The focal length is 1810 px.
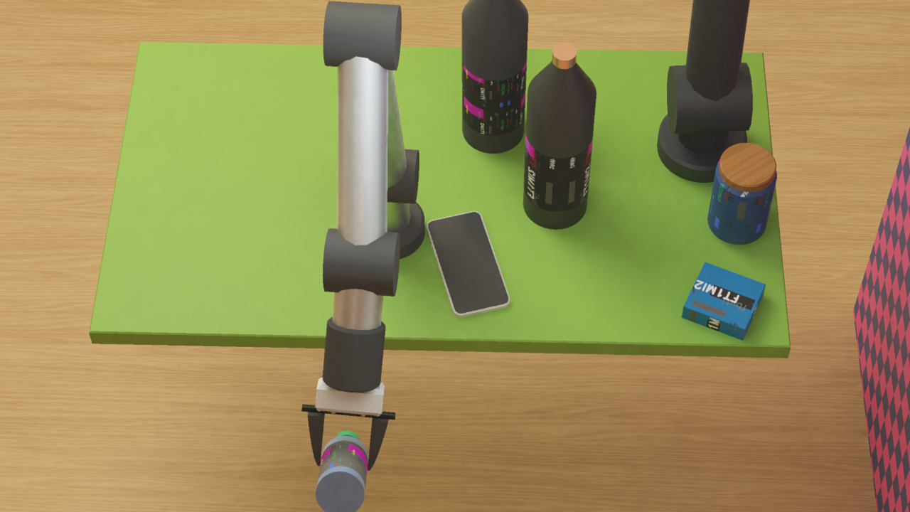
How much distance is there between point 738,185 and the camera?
2.347 meters

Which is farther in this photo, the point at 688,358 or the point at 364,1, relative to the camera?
the point at 364,1

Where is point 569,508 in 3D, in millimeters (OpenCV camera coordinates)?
(188, 416, 2985)

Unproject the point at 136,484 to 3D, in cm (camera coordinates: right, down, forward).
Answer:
(-53.0, 38.0, 301.6)

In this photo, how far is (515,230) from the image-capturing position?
8.090 feet

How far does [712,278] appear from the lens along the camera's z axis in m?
2.384

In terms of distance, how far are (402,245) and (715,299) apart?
0.419 m

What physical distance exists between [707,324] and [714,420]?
2.449 feet

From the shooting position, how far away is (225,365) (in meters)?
3.151

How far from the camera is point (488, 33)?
2.351 m

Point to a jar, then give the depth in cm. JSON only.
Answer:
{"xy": [742, 193], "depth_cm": 235.7}

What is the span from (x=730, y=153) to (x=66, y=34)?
1.700 m

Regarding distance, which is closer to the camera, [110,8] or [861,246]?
[861,246]

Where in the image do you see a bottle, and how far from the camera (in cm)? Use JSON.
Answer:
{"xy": [559, 141], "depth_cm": 231.3}

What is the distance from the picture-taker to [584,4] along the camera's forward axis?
364.2 centimetres

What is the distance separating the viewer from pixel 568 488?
300.7cm

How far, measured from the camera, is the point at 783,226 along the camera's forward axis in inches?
130.59

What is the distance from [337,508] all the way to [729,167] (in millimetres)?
717

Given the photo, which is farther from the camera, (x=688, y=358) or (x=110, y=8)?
(x=110, y=8)
